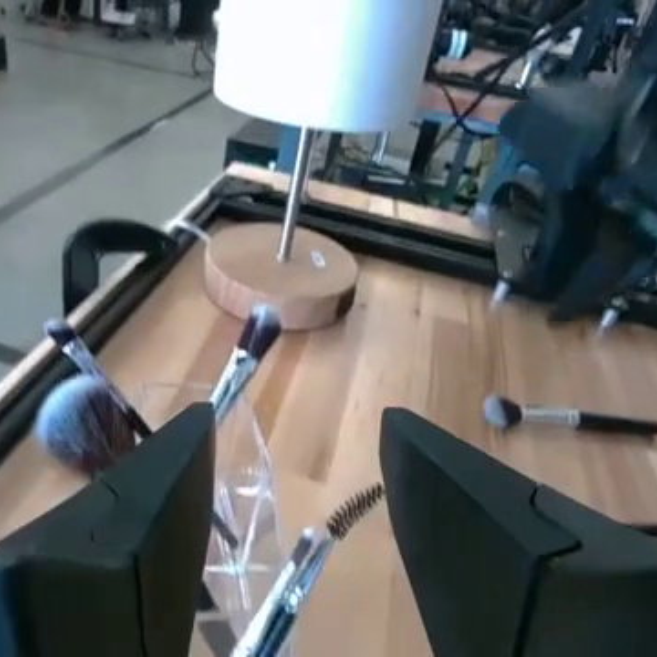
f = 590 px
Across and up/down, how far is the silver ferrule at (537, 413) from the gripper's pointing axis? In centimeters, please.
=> right: 20.5, down: 15.6
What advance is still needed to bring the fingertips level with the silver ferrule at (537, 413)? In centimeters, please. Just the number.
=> 30.9
